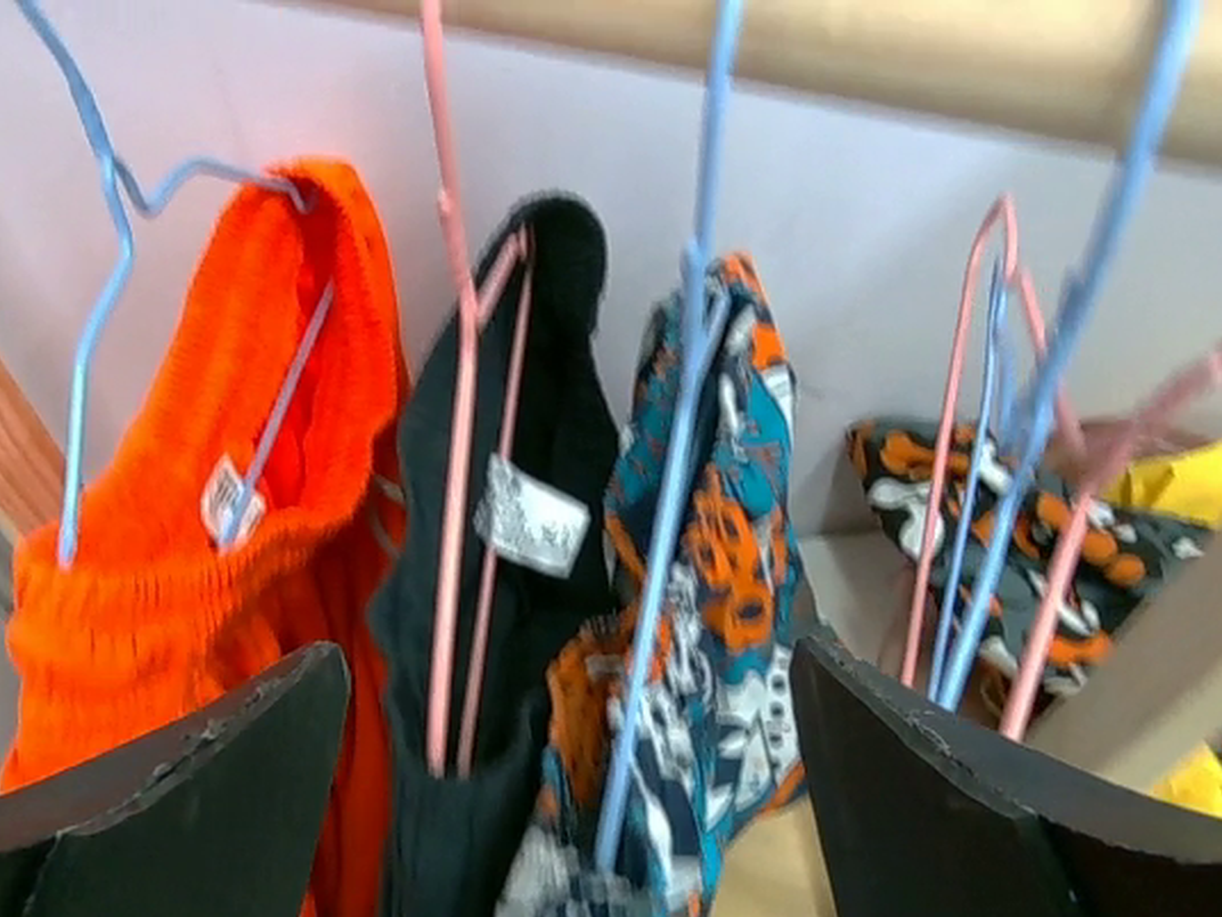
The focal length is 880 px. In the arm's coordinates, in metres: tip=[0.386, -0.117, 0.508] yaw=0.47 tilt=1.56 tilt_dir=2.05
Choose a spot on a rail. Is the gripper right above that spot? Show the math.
Rail: pixel (869, 58)
Spot straight below the gripper: (570, 829)
Gap right in the image ≈ 0.055 m
Gap up in the image ≈ 0.084 m
Image right, in the arm's axes = (cos(yaw), sin(yaw)) = (cos(0.47), sin(0.47)) = (0.892, 0.453)
Image up, in the arm's axes = (-sin(yaw), cos(yaw)) = (-0.453, 0.892)
Move = gap right · image right + gap up · image up = 0.055 · (0.892, 0.453) + 0.084 · (-0.453, 0.892) = (0.011, 0.100) m
Goal = tip + move = (0.386, -0.117) + (0.011, 0.100) = (0.397, -0.017) m
Distance to move = √(0.011² + 0.100²) = 0.101 m
Lined up (within 0.02 m)? 0.101 ≥ 0.02, so no
